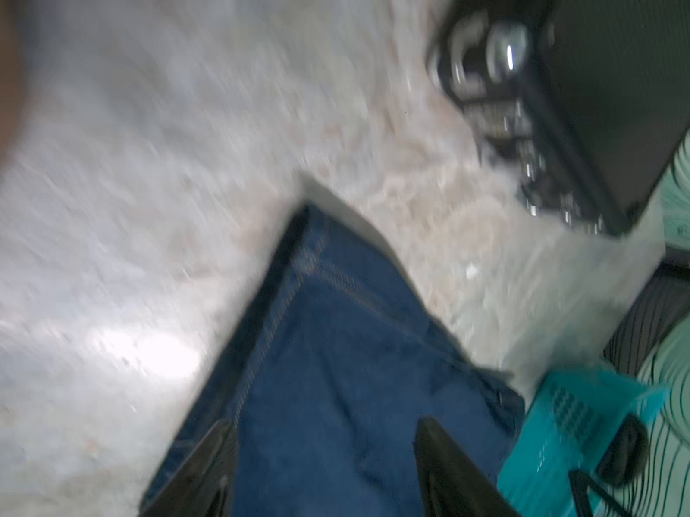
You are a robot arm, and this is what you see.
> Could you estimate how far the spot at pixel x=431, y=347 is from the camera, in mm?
~292mm
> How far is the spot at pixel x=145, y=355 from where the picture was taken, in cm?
~16.2cm
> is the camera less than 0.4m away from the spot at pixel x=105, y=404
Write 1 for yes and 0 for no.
1
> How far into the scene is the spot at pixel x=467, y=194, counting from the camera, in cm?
~25.5cm
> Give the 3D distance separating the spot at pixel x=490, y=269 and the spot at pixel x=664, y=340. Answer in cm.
~60.3cm
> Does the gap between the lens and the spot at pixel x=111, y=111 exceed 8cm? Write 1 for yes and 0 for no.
1
